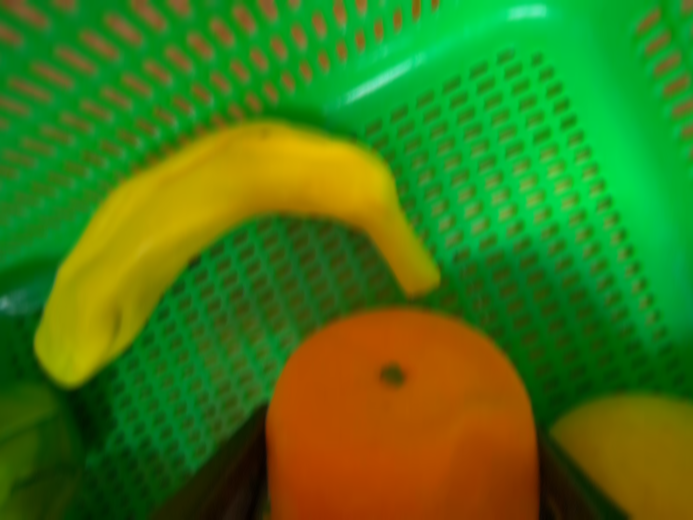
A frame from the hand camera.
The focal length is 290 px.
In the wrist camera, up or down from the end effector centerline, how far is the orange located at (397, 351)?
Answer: Relative to where the jaws point in the wrist view, the orange located at (397, 351) is 3 centimeters up.
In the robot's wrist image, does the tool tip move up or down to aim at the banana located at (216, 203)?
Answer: In the wrist camera frame, the gripper points at the banana located at (216, 203) by going up.
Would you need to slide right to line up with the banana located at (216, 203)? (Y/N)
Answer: N
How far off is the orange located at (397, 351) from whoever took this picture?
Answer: Looking through the camera, the orange located at (397, 351) is about 8 centimeters away.
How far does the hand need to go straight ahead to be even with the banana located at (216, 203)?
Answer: Looking down the gripper's axis, the fingertips are behind the banana located at (216, 203) by 3 centimeters.
